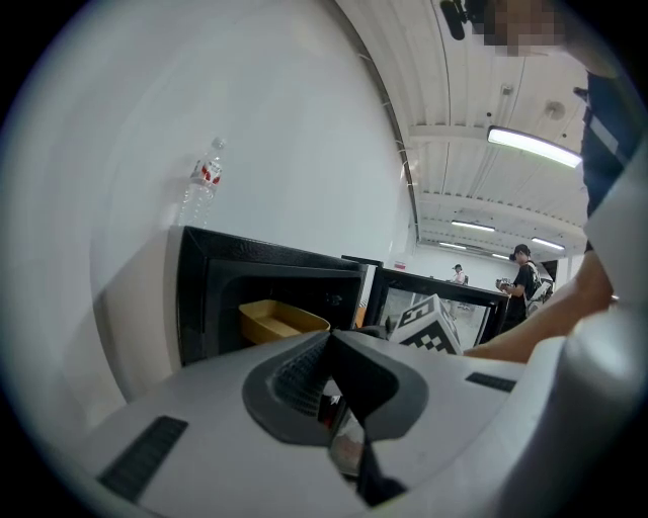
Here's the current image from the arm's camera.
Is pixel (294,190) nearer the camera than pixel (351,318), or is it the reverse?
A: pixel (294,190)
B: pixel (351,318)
B
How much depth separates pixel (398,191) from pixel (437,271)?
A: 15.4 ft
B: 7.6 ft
B
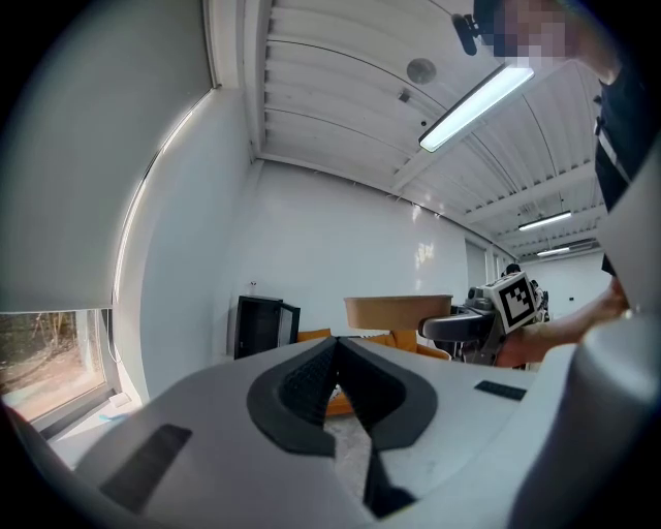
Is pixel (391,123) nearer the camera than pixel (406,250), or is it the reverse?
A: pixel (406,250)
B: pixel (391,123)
B
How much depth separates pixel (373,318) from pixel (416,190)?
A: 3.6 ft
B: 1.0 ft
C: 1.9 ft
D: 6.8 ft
D
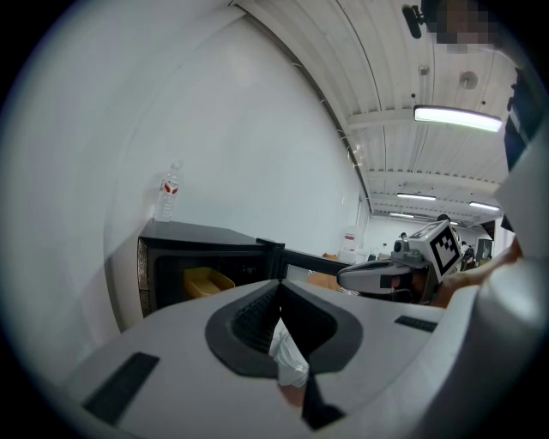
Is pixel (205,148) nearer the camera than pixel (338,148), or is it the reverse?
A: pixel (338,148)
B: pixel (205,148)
B
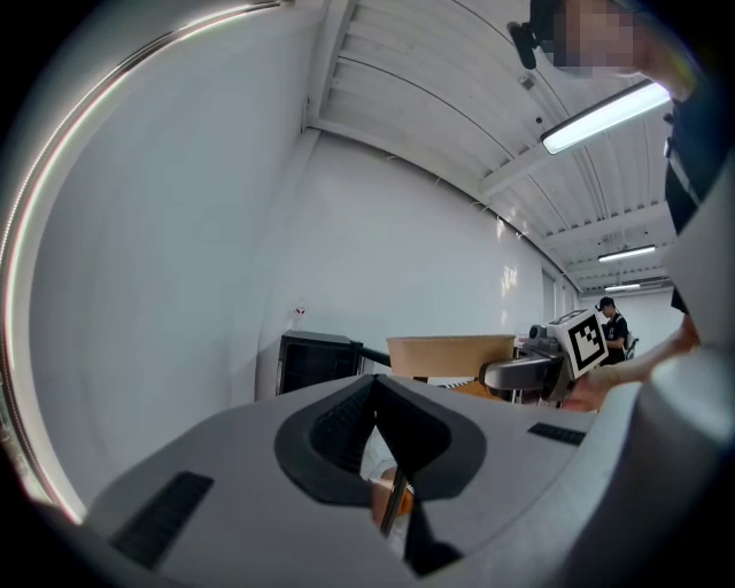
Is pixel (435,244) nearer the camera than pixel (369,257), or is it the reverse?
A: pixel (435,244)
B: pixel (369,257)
B
